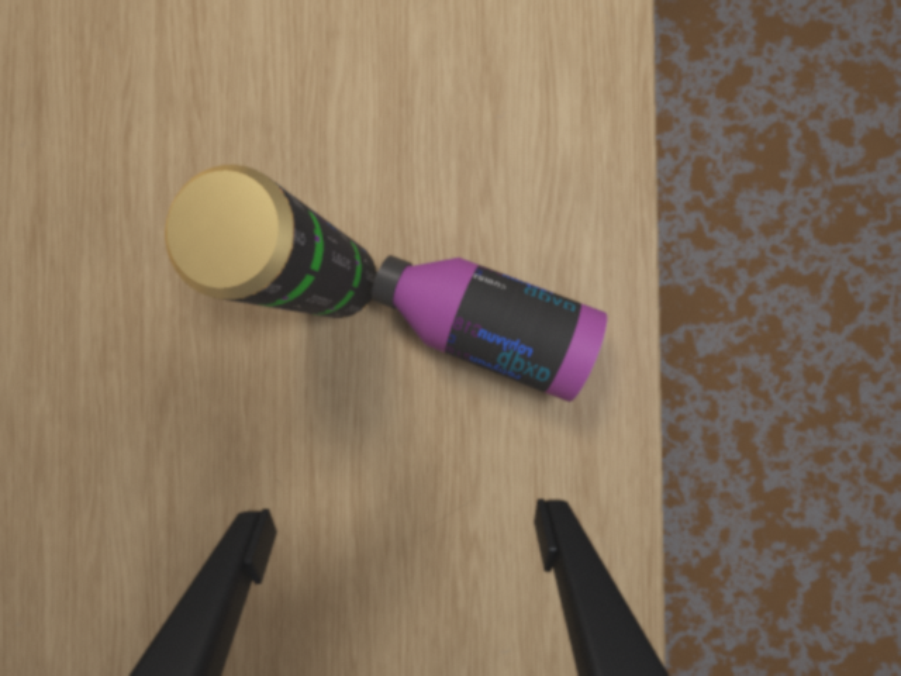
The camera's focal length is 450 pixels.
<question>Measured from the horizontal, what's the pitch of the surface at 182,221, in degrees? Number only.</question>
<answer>0</answer>
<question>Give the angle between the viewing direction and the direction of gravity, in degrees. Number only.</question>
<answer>6</answer>
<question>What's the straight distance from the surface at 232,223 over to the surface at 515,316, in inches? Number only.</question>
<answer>5</answer>
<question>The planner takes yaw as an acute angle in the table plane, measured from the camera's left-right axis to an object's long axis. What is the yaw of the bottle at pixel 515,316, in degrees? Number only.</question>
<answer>22</answer>
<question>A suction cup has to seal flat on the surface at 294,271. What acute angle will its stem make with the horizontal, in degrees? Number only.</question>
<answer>0</answer>
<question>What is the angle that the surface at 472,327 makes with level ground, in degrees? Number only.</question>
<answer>18</answer>
